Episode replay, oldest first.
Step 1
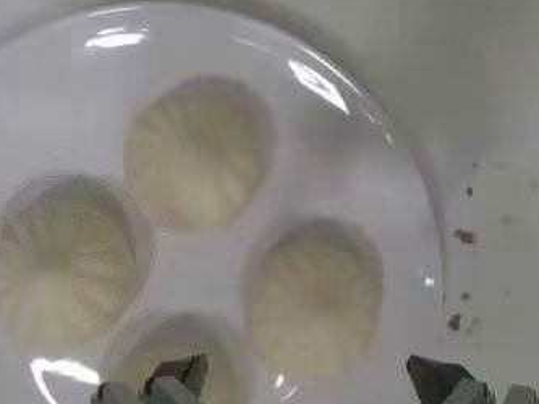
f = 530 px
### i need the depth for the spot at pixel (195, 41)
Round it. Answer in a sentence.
By my estimate, the spot at pixel (195, 41) is 0.31 metres from the camera.

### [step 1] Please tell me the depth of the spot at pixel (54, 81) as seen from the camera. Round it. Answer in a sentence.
The distance between the camera and the spot at pixel (54, 81) comes out to 0.29 metres.

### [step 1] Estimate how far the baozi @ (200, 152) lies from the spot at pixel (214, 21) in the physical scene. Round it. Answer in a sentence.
The spot at pixel (214, 21) and the baozi @ (200, 152) sit about 0.07 metres from each other.

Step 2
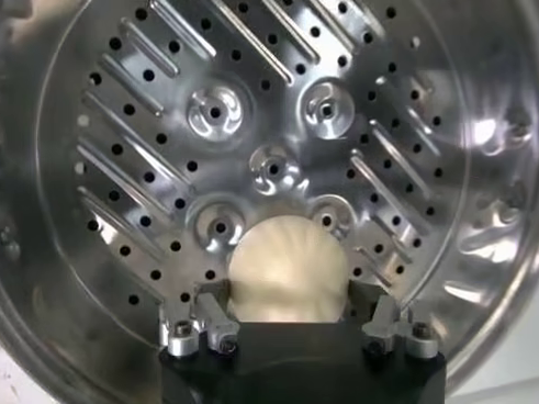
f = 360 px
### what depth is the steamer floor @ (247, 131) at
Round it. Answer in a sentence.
From the lens, the steamer floor @ (247, 131) is about 0.22 metres away.

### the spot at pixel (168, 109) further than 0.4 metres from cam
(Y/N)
N.

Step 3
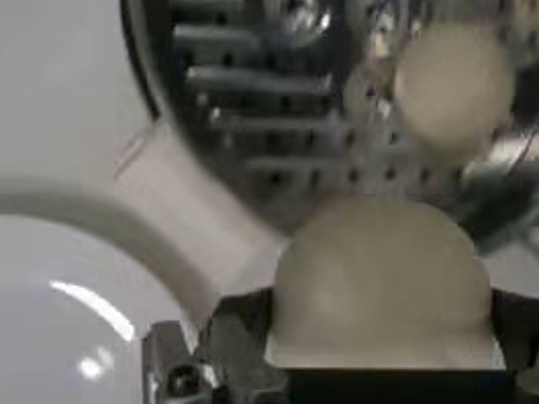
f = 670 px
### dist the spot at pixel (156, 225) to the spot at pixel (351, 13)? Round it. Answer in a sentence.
Measured point to point, the spot at pixel (156, 225) and the spot at pixel (351, 13) are 0.23 metres apart.

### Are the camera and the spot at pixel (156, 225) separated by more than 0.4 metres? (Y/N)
Y.

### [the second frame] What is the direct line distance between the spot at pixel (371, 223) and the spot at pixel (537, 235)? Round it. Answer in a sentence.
The actual distance between the spot at pixel (371, 223) and the spot at pixel (537, 235) is close to 0.09 metres.

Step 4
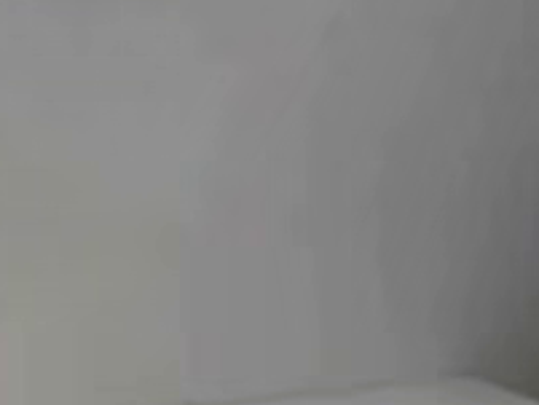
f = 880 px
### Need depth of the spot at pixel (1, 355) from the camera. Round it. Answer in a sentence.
Along the camera's viewing axis, the spot at pixel (1, 355) is 0.71 metres out.

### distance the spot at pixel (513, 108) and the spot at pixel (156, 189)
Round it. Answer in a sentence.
The real-world distance between the spot at pixel (513, 108) and the spot at pixel (156, 189) is approximately 0.32 metres.

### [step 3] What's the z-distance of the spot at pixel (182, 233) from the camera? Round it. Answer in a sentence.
The camera sees the spot at pixel (182, 233) at a depth of 0.54 metres.

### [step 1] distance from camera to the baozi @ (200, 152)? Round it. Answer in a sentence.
The baozi @ (200, 152) has a depth from the camera of 0.31 metres.

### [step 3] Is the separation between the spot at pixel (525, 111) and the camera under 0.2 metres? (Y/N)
N.

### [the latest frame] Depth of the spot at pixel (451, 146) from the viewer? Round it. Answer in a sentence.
Relative to the camera, the spot at pixel (451, 146) sits at a depth of 0.79 metres.

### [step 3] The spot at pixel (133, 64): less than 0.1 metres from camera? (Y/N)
N.

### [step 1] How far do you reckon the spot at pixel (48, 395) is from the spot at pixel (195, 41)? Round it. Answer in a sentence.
Taking depth into account, the spot at pixel (48, 395) and the spot at pixel (195, 41) are 0.22 metres apart.

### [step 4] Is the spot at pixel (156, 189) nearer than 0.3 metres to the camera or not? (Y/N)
N.

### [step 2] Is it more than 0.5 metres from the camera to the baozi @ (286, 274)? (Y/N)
N.

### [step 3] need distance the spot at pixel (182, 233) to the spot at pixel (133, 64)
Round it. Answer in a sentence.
The straight-line distance between the spot at pixel (182, 233) and the spot at pixel (133, 64) is 0.24 metres.

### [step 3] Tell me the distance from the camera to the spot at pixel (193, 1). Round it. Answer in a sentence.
The scene depth at the spot at pixel (193, 1) is 0.38 metres.

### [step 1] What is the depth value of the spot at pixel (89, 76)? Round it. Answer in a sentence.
In camera coordinates, the spot at pixel (89, 76) has a depth of 0.30 metres.

